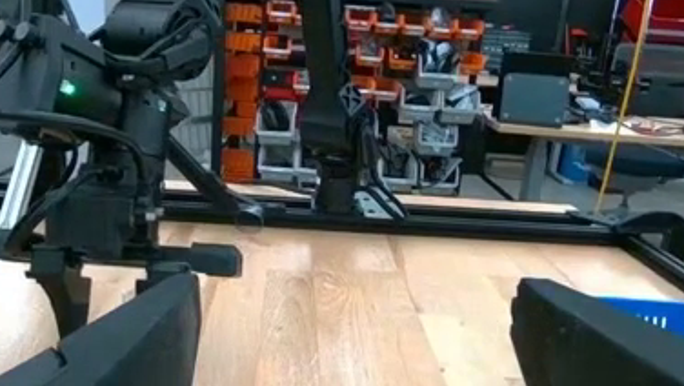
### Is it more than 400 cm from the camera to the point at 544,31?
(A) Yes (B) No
A

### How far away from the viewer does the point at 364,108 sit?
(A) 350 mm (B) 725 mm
B

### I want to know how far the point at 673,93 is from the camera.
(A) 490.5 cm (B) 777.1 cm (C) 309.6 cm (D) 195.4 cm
C

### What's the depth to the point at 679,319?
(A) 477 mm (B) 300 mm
A

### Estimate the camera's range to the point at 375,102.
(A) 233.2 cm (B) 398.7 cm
A

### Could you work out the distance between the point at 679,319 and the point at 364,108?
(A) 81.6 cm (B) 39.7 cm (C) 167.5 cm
B

